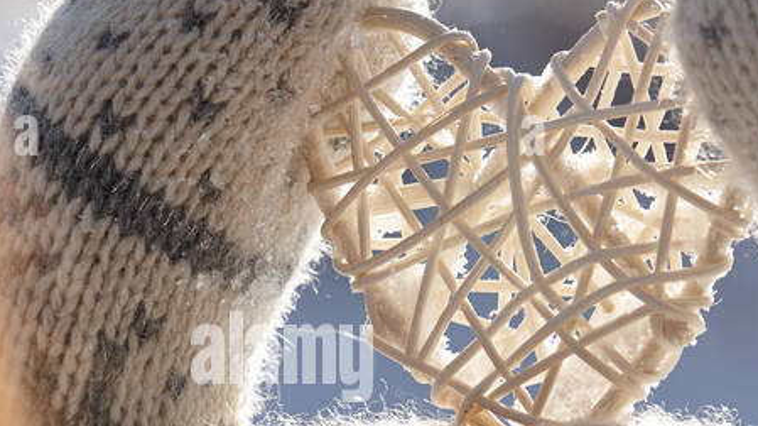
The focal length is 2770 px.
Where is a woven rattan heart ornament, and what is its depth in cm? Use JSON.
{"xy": [524, 212], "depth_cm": 56.6}
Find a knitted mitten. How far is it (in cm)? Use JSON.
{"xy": [215, 273], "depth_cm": 59.1}
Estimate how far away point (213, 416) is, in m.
0.60
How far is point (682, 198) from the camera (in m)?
0.57
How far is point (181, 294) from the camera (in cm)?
58.6
